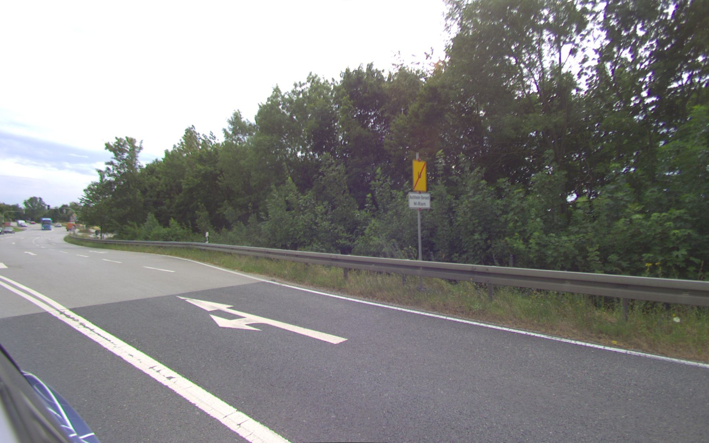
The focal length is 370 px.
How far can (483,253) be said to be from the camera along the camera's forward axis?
8.86 m

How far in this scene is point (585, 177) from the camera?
17679 millimetres

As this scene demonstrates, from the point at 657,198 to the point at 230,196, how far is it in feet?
110

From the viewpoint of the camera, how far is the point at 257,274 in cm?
1164

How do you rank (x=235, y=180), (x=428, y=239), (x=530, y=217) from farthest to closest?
(x=235, y=180), (x=428, y=239), (x=530, y=217)

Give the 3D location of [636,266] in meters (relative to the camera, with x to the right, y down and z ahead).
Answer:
(5.26, 0.82, 6.74)

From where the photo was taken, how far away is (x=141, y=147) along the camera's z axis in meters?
39.0

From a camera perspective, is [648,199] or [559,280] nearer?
[559,280]

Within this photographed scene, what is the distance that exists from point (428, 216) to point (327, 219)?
515 cm

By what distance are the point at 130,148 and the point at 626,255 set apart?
140 ft

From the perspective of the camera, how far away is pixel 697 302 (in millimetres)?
4633

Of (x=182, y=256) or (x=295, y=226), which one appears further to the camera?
(x=182, y=256)

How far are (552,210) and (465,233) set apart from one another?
195 centimetres

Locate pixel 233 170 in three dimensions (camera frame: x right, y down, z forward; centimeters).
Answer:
(-870, -365, 2766)

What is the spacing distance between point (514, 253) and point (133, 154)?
40116mm

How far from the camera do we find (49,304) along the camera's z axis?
7.24 meters

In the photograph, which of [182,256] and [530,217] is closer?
[530,217]

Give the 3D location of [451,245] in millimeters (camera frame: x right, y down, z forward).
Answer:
(2639, 626, 9535)

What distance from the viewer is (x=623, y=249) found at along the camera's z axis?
24.3 feet

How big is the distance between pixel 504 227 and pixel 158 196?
44.7 m

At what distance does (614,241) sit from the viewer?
6932 mm

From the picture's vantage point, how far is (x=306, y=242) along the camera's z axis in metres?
13.7

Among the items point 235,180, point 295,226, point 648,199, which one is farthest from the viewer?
point 235,180
